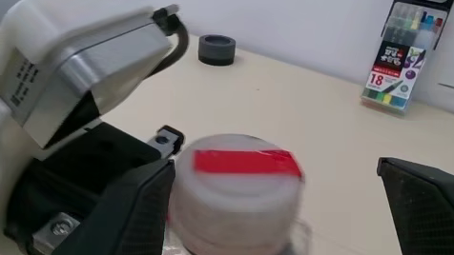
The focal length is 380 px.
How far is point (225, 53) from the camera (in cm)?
64.5
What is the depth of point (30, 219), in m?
0.125
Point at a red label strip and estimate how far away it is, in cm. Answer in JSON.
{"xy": [219, 162], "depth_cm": 11.2}
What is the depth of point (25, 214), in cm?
12.6
